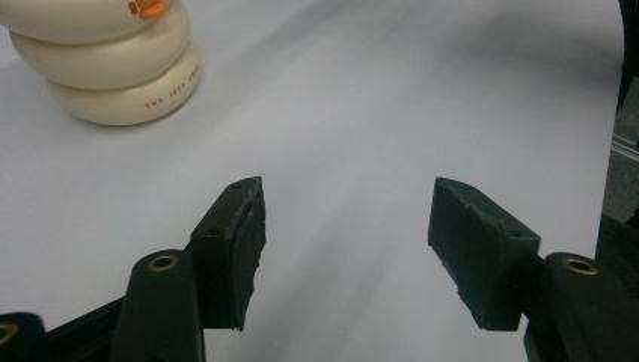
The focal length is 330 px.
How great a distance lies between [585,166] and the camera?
0.812 feet

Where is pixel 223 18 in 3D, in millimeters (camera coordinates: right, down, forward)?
(-93, -157, 315)

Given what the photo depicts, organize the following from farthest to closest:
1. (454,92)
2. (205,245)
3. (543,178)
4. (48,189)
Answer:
1. (454,92)
2. (543,178)
3. (48,189)
4. (205,245)

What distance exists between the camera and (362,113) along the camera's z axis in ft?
0.851

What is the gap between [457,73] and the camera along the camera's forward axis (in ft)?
0.971

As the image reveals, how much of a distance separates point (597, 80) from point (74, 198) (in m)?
0.440

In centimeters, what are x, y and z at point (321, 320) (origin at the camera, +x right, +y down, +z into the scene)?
(0.1, 7.4, 17.4)

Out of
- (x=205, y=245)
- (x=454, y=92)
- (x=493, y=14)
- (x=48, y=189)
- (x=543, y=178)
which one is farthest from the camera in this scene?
(x=493, y=14)

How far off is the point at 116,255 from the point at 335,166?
0.472 ft

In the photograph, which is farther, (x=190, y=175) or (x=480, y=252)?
(x=190, y=175)

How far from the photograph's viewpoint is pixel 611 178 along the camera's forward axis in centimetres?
114.2

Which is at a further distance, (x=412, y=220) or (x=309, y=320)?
(x=412, y=220)

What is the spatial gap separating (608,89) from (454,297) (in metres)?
0.268

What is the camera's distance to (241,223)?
0.263 ft

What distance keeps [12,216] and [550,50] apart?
0.461m

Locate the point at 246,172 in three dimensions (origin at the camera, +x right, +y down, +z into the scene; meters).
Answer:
(-0.050, -0.006, 0.222)

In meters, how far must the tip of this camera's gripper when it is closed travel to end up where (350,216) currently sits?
0.098

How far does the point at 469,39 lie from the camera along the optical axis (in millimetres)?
325

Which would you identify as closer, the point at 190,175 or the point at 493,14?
the point at 190,175

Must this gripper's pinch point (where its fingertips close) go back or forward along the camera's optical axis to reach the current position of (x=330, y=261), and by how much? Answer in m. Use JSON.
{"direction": "forward", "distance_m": 0.078}

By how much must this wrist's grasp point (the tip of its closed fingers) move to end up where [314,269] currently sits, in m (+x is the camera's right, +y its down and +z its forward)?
(-0.013, 0.043, 0.075)

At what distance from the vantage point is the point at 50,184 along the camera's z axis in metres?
0.206

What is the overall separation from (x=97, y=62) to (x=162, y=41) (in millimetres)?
38

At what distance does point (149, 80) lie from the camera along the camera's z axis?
21.3cm

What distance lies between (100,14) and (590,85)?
1.274 ft

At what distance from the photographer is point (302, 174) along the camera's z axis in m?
0.224

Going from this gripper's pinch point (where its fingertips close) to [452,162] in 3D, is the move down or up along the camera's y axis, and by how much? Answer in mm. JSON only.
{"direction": "up", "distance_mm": 21}
